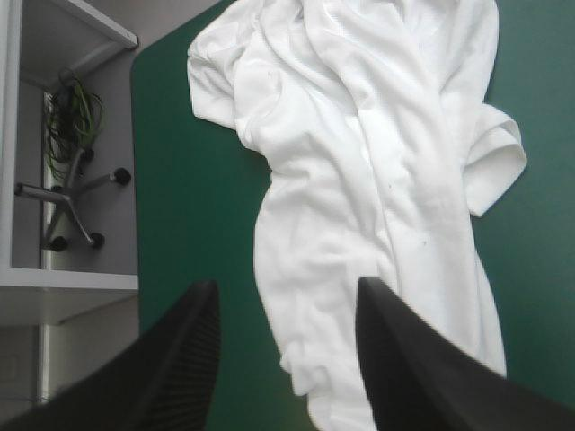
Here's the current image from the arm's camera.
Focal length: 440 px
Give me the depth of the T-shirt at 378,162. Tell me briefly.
39.1 cm from the camera.

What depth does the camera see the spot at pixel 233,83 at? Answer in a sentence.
It's about 50.1 cm away.

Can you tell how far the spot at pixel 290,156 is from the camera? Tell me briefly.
43.7 cm, roughly.

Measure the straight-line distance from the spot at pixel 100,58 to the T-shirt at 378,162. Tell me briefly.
About 209.6 cm apart.

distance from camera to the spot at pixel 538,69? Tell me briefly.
Somewhere near 35.5 cm.

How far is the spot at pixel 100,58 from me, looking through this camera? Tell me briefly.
Maybe 214.7 cm.

